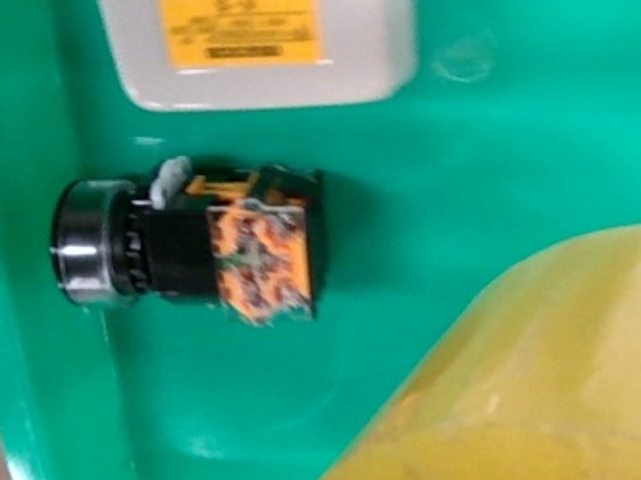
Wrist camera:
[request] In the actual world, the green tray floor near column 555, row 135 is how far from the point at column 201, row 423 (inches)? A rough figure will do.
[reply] approx 6 inches
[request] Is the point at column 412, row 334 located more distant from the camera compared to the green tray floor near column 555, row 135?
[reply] yes
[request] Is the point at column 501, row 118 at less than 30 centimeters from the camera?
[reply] yes
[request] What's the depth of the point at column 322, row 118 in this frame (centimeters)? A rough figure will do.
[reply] 20 centimeters from the camera.
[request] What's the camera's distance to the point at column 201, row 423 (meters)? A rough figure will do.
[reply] Its depth is about 0.26 meters.
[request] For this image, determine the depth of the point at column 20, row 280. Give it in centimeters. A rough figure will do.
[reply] 21 centimeters or so.
